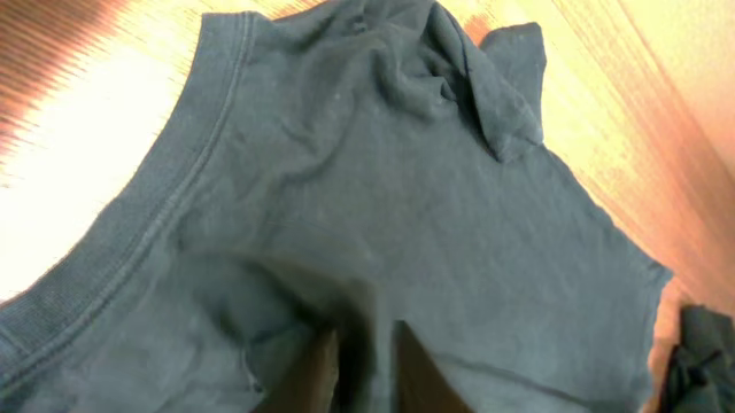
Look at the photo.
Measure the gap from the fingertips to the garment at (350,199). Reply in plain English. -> The fingertips are 4.8 in from the garment at (350,199).
